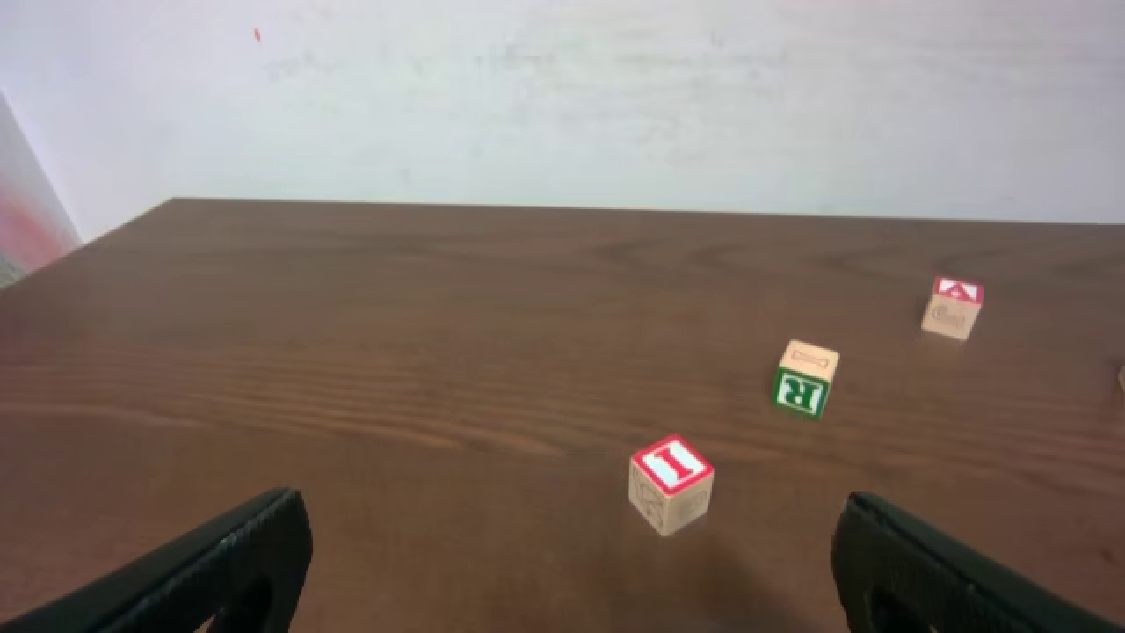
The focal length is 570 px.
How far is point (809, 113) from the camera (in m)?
0.557
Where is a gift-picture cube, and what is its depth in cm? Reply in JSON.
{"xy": [955, 298], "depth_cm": 39.0}
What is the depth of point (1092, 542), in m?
0.264
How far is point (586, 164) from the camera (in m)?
0.609
